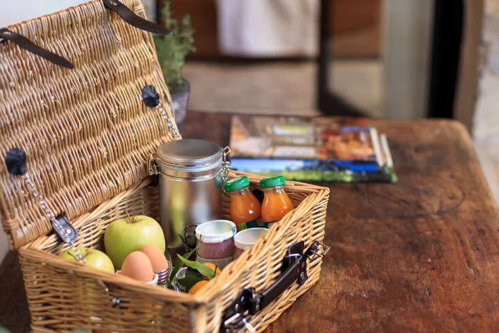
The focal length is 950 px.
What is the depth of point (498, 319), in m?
1.203
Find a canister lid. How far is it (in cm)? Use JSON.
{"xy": [189, 152], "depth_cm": 128.5}
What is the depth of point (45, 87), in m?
1.191
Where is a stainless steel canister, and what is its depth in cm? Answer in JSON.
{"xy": [188, 188], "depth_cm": 127.2}
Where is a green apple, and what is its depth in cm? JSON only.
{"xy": [131, 237], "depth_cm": 121.9}
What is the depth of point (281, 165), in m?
1.604
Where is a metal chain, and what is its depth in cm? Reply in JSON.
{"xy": [52, 218], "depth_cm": 117.9}
